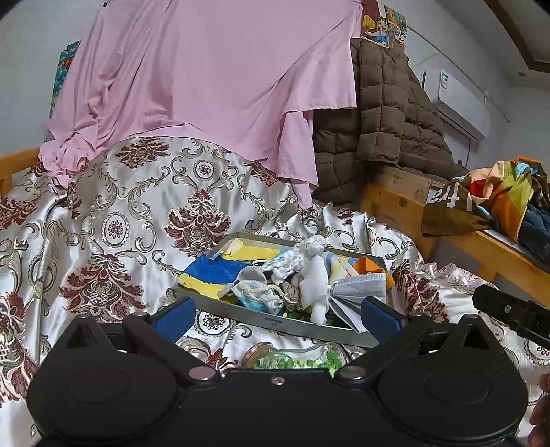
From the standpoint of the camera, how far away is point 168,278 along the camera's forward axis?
17.14 inches

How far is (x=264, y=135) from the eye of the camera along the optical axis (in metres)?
0.96

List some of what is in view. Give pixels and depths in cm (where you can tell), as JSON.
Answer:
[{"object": "blue-and-yellow cloth", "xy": [220, 272], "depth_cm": 48.8}, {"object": "grey metal tray", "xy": [296, 325], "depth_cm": 34.2}, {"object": "glass jar", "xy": [299, 358]}, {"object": "white sock", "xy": [316, 285], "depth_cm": 35.7}, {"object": "brocade bedspread", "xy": [113, 213], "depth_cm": 47.4}]

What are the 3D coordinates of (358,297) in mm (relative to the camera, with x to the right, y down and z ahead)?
(114, 84, 345)

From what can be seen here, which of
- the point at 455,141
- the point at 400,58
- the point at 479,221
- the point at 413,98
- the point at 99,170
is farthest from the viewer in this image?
the point at 455,141

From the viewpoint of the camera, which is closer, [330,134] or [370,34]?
[330,134]

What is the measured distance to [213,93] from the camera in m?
0.89

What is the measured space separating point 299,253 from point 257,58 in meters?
0.91

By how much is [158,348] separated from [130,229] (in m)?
0.50

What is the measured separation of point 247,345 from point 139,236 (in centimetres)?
33.5

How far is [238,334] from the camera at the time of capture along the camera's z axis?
0.35 meters

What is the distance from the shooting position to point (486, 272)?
0.40 metres

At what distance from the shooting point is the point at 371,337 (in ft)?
1.06

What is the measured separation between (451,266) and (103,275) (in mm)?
666

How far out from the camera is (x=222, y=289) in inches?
17.38

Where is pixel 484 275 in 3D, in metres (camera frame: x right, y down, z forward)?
(0.429, 0.079, 0.405)

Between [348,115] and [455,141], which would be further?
[455,141]

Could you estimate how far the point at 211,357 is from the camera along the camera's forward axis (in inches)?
11.51
